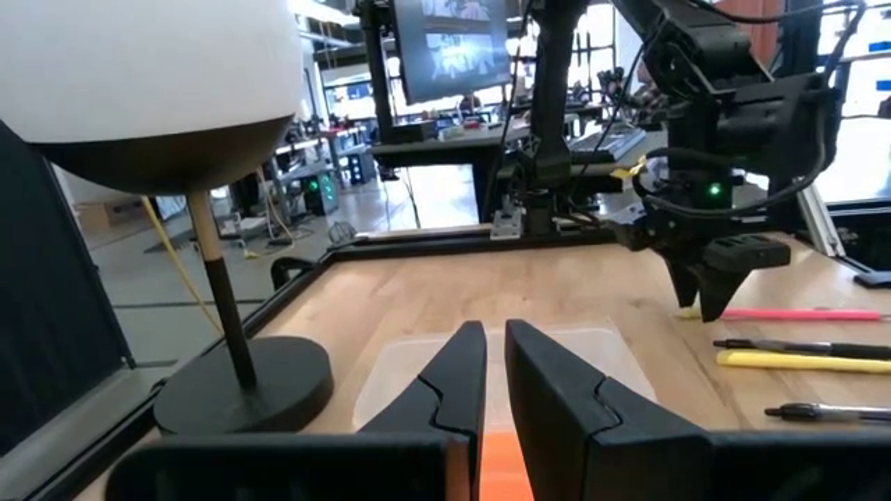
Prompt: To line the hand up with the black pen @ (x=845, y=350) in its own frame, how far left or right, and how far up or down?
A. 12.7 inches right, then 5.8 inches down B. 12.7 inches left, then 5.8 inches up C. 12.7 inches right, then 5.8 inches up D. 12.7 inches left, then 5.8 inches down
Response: A.

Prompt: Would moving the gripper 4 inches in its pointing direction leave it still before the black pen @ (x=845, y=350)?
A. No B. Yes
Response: B.

